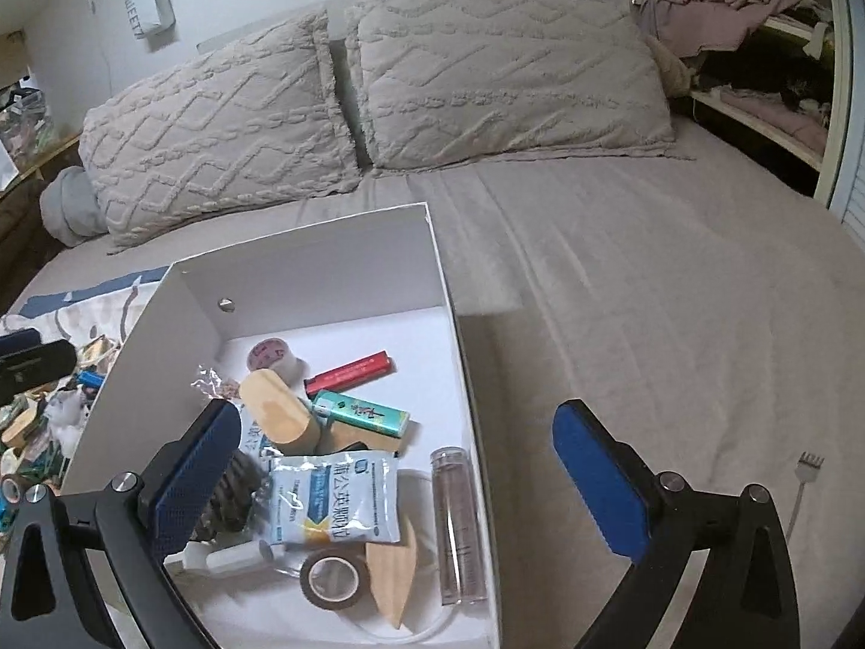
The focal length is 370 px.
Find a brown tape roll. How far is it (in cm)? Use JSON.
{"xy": [333, 579], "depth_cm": 16.5}
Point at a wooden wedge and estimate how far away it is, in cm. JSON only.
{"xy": [393, 573], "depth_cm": 16.9}
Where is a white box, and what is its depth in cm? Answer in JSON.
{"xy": [356, 273], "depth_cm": 33.5}
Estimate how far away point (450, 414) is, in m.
0.271
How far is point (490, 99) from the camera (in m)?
0.586
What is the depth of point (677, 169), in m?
0.522
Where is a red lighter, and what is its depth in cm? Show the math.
Pixel: (351, 371)
Edge pixels: (305, 392), (393, 360)
Size in the image = √((393 − 305)² + (392 − 360)²) = 94 px
Real size ≈ 8.0 cm
Distance from the camera = focal length × real size ÷ size in the image = 370 × 8.0 ÷ 94 = 31.5 cm
